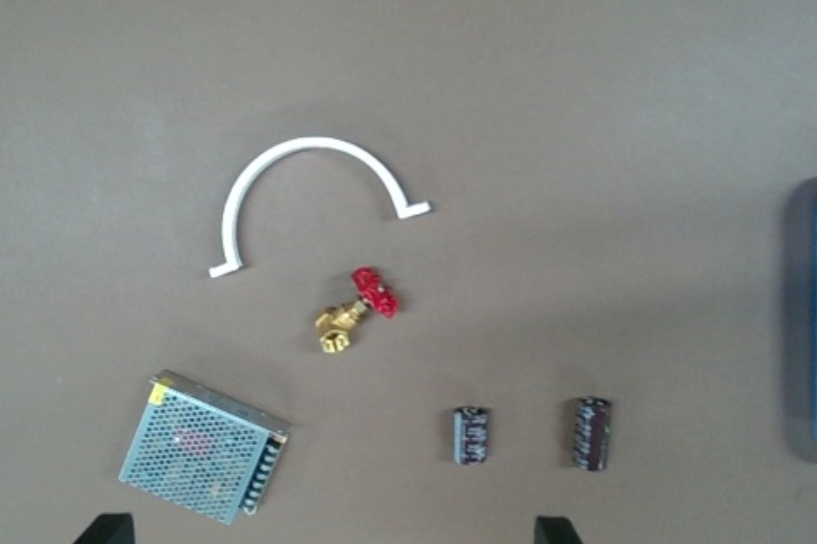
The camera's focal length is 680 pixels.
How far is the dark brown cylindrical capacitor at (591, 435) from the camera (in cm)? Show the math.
Real size ≈ 6.5 cm
Edge pixels: (589, 470), (595, 399)
Size in pixels = √((595 - 589)² + (470 - 399)²) = 71 px
Depth = focal length · real size / size in pixels = 680 · 6.5 / 71 = 62.3 cm
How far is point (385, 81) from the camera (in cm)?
58.8
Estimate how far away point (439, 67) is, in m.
0.585
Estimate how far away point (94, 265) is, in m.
0.615
